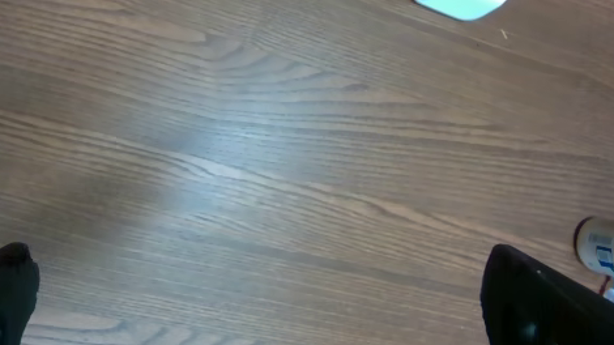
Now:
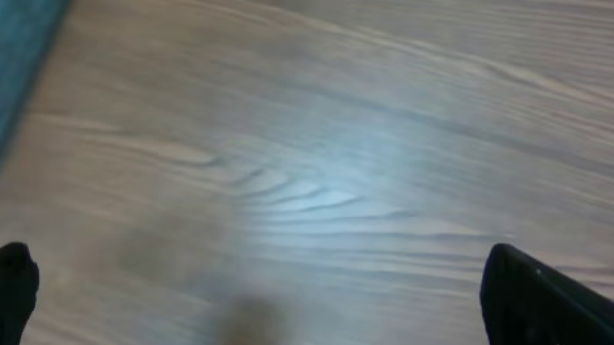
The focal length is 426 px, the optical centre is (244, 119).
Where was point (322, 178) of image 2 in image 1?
[223, 328]
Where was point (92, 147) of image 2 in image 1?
out of view
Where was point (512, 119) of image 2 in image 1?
[386, 253]
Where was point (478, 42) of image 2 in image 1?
[365, 181]
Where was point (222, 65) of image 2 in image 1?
[123, 222]
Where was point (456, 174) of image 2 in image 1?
[338, 308]
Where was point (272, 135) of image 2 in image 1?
[176, 291]
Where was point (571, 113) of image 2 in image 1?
[431, 242]
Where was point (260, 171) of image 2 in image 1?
[165, 330]
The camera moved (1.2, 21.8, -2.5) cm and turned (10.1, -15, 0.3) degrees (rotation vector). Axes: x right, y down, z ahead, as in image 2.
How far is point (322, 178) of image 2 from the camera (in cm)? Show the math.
In image 1: (223, 328)
Lens distortion: small
Corrected for the turn = (223, 328) rotated by (-10.1, 15, -0.3) degrees = (342, 438)
Disparity in y = 438 - 178 = 260 px
Pixels from centre = 438 - 119 = 319 px
Depth = (focal length * move down - pixels from centre * move ahead) / disparity = (426 * 21.8 - 319 * (-2.5)) / 260 = (9286.8 - (-797.5)) / 260 = 10084.3 / 260 = 38.8 cm
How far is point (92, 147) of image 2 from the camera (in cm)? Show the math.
In image 1: out of view, so can't triangulate
Estimated depth ≈ 39.5 cm
